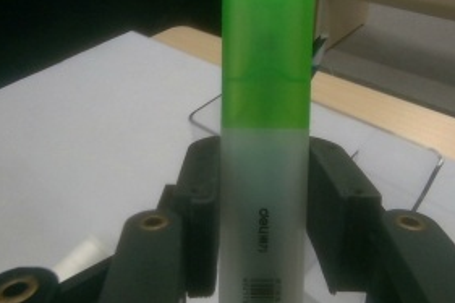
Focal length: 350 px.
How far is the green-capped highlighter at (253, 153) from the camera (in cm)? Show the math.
Real size ≈ 1.9 cm
Edges: (222, 153), (306, 155)
Size in the image = √((306 - 222)² + (155 - 153)²) = 84 px
Distance from the camera = focal length × real size / size in the image = 350 × 1.9 / 84 = 7.9 cm
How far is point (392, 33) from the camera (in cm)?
202.6
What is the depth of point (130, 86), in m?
0.429
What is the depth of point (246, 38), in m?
0.075
